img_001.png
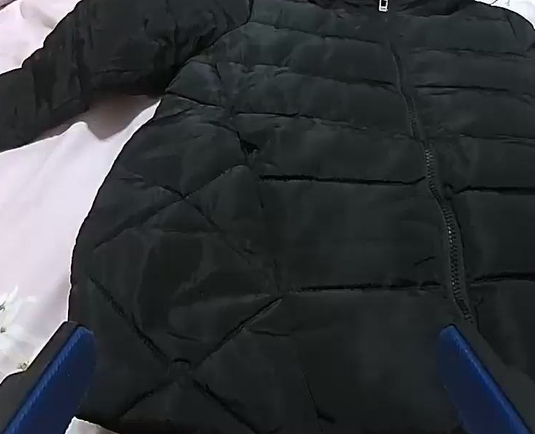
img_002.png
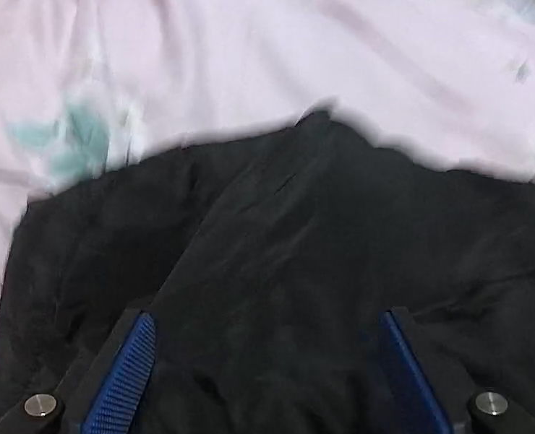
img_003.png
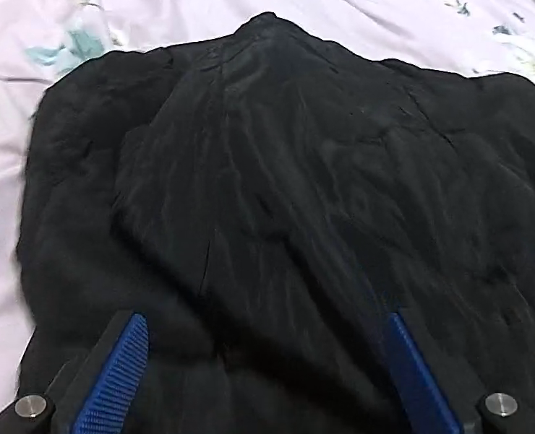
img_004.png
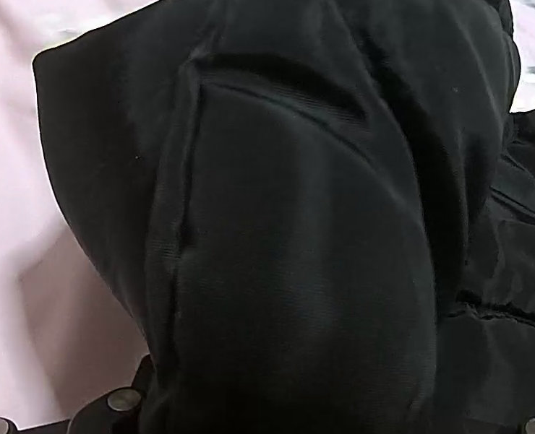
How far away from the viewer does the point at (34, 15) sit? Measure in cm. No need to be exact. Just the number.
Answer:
28
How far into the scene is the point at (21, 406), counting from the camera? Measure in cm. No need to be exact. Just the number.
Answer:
19
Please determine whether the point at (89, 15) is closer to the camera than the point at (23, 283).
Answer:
No
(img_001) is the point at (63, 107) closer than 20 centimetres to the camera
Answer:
No
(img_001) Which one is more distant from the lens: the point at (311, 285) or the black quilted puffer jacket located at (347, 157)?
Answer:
black quilted puffer jacket located at (347, 157)
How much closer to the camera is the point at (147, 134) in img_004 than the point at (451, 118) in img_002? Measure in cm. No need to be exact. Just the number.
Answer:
28
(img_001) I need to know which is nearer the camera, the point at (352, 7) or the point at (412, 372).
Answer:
point at (412, 372)
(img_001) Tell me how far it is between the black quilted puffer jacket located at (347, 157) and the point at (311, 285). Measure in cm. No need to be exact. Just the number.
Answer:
11
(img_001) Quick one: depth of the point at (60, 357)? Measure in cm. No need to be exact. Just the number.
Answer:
9
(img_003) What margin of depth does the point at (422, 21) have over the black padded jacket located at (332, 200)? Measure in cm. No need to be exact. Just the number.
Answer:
26
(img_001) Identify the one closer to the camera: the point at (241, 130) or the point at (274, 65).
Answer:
point at (241, 130)
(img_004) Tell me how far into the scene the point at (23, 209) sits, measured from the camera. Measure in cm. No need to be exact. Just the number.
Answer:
24
